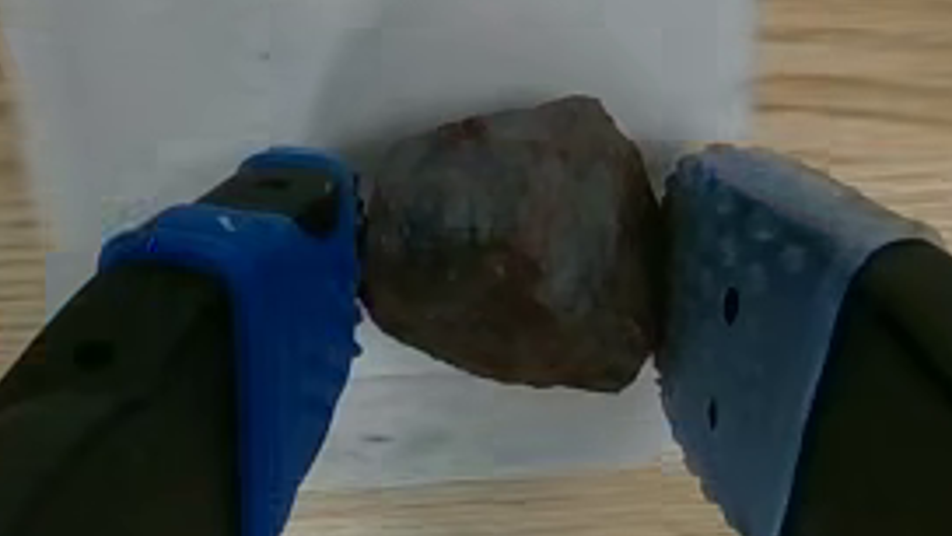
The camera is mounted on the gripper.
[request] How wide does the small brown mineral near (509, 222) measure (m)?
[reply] 0.029 m
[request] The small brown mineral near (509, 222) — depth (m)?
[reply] 0.128 m
